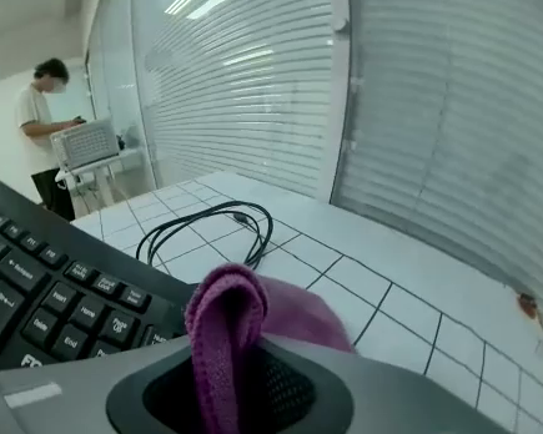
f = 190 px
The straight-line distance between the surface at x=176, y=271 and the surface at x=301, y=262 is 16 cm.
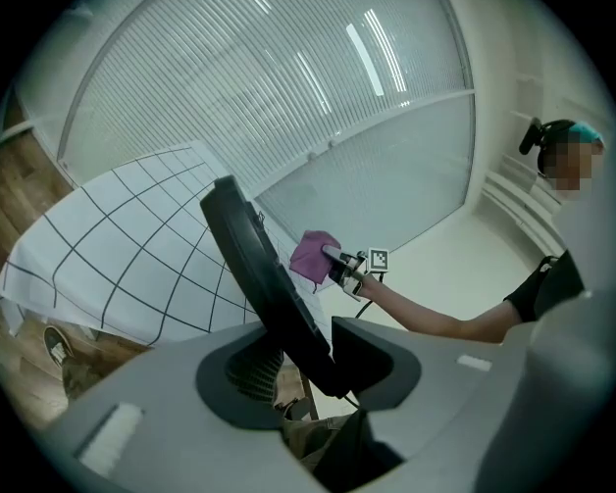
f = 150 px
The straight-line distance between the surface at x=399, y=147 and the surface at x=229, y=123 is 84 cm.
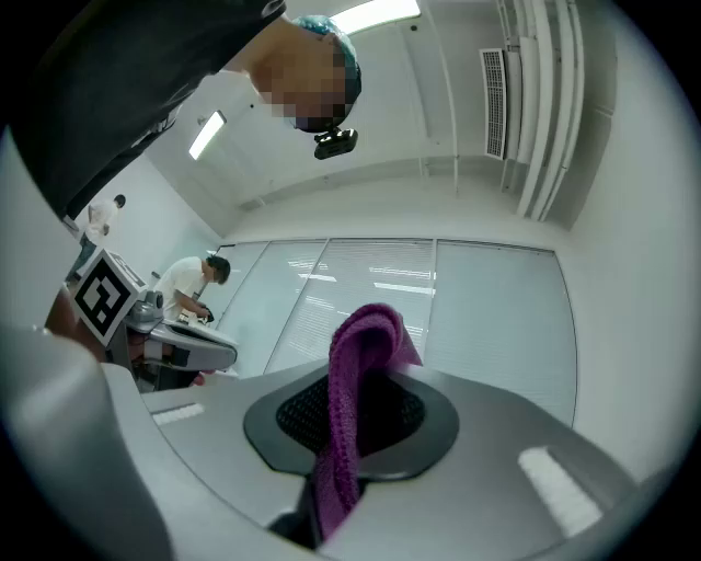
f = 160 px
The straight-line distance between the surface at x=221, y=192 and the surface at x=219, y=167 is 62 cm.
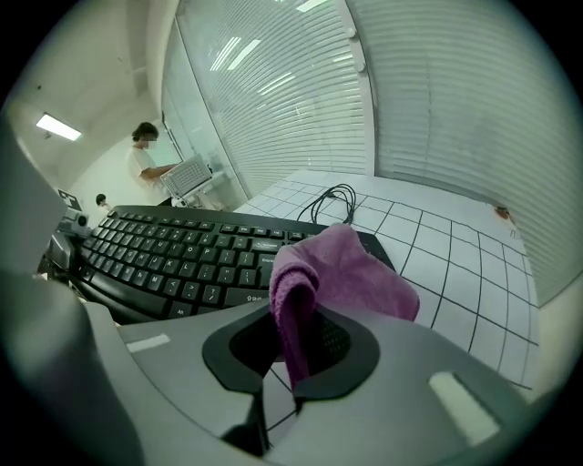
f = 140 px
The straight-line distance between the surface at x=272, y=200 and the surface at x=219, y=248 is 33 cm.
